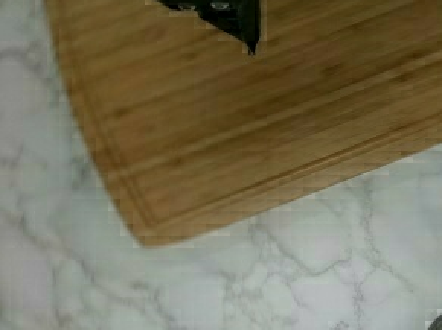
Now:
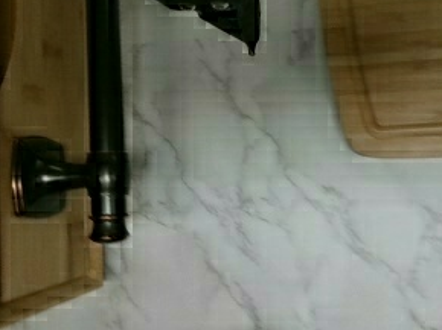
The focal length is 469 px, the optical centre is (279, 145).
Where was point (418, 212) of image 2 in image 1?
[215, 279]
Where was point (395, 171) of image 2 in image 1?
[187, 251]
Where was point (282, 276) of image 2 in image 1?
out of view
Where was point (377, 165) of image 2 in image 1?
[171, 251]
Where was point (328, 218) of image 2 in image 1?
[143, 311]
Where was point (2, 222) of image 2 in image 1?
out of view
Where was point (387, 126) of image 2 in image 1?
[165, 218]
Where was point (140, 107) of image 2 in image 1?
out of view
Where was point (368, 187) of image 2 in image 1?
[169, 273]
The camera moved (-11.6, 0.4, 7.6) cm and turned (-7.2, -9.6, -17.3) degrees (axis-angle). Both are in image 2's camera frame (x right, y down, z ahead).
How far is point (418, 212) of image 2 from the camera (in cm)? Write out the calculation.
In image 1: (215, 279)
Lens distortion: small
With the camera's turn undone = (215, 279) rotated by (7.2, 9.6, 17.3) degrees = (267, 204)
Parallax in x = 267 - 418 = -151 px
Pixels from centre = 267 - 279 = -12 px
Depth = (focal length * move right - pixels from centre * move ahead) / parallax = (469 * (-11.6) - (-12) * 7.6) / (-151) = (-5440.4 - (-91.2)) / (-151) = -5349.2 / (-151) = 35.4 cm
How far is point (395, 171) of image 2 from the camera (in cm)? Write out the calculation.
In image 1: (187, 251)
Lens distortion: small
With the camera's turn undone = (187, 251) rotated by (7.2, 9.6, 17.3) degrees = (249, 170)
Parallax in x = 249 - 395 = -146 px
Pixels from centre = 249 - 279 = -30 px
Depth = (focal length * move right - pixels from centre * move ahead) / parallax = (469 * (-11.6) - (-30) * 7.6) / (-146) = (-5440.4 - (-228)) / (-146) = -5212.4 / (-146) = 35.7 cm
